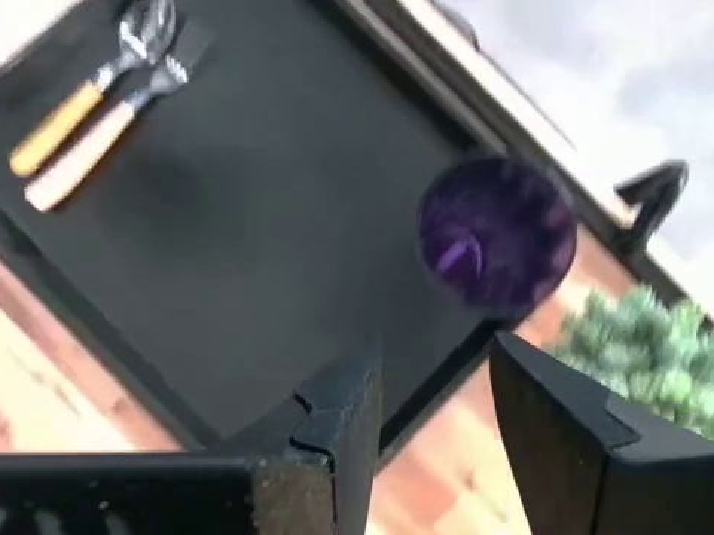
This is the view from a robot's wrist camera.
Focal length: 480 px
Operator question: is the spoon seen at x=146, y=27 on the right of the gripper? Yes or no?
No
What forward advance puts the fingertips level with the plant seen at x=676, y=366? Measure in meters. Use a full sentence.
The forward offset of the plant seen at x=676, y=366 from the gripper's fingertips along the tool axis is 0.161m.
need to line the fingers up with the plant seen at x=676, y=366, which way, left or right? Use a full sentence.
The side of the gripper that the plant seen at x=676, y=366 is on is the right.
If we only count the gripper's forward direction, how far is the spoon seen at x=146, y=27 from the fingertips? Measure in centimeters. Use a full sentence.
Projected onto the approach axis, the distance from the fingertips to the spoon seen at x=146, y=27 comes to 37.1cm.
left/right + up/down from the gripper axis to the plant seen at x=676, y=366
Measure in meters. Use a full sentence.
The alignment correction needed for the plant seen at x=676, y=366 in the end effector's frame is 0.161m right and 0.105m down.
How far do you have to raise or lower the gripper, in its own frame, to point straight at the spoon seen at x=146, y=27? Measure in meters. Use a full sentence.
The gripper's vertical error to the spoon seen at x=146, y=27, expressed in its own frame, is 0.106m up.
